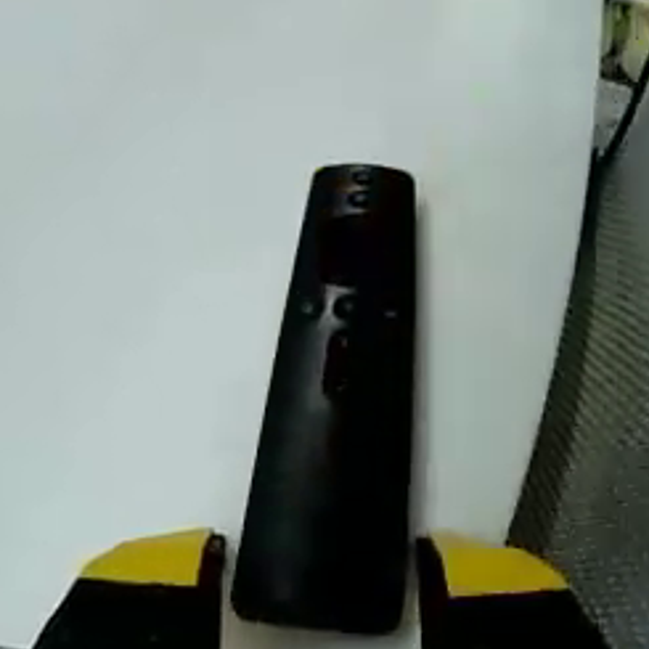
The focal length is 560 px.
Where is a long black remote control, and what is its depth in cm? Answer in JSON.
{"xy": [327, 533], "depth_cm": 10.5}
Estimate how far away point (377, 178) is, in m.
0.188
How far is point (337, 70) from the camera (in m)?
0.281
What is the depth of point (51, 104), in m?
0.270
